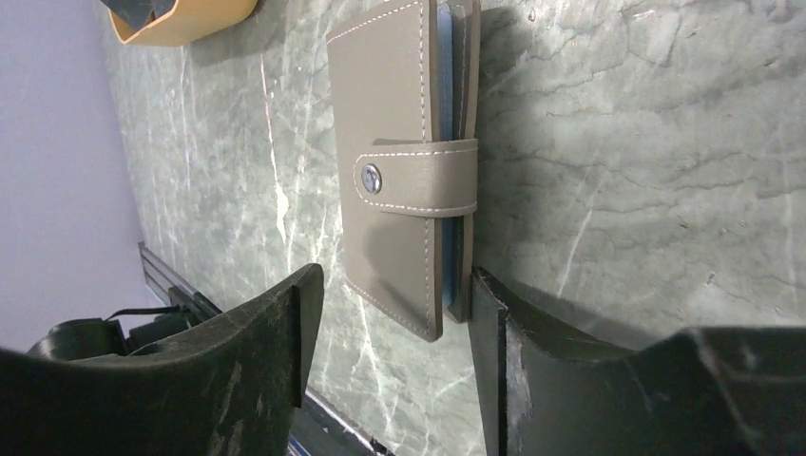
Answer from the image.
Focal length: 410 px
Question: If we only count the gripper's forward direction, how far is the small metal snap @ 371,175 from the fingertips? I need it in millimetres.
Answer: ~17mm.

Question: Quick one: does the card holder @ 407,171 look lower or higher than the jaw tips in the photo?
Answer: Higher.

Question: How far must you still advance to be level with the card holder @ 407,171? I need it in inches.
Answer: ~0.4in.

